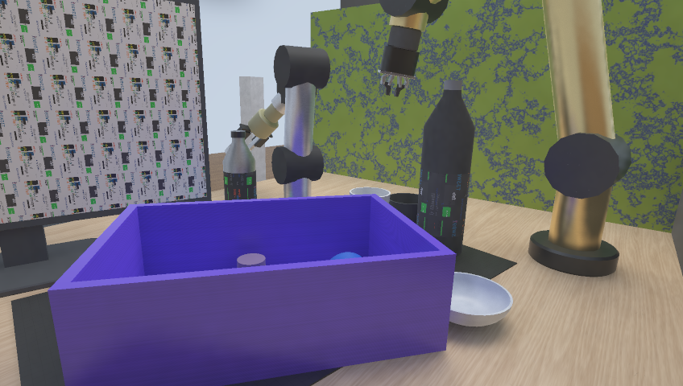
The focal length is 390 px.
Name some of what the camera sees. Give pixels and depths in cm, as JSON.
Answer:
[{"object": "bottle", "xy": [239, 170], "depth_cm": 78.9}, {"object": "bowl", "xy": [478, 301], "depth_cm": 54.2}]

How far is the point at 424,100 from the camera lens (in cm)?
115.6

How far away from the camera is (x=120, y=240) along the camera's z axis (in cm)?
47.5

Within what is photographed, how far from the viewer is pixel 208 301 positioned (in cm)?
35.8

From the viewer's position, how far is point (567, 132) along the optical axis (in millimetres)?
643

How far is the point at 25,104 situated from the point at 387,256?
0.572 metres

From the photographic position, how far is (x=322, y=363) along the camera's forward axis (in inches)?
16.01

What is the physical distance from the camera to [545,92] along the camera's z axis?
37.88 inches

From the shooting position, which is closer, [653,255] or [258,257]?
[258,257]

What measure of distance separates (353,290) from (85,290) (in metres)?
0.239

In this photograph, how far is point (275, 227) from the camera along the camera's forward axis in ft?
2.019

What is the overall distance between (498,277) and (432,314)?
262 millimetres

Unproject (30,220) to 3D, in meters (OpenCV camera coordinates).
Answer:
(-0.484, 0.043, 0.600)

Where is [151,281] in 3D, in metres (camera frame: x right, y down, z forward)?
(-0.167, 0.078, 0.340)

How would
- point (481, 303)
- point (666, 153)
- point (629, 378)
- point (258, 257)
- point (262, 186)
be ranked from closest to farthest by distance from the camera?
point (629, 378), point (481, 303), point (258, 257), point (666, 153), point (262, 186)

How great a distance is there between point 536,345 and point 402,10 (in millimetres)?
665

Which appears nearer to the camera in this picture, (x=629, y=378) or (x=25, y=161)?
(x=629, y=378)

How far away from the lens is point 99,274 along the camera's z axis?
15.82 inches
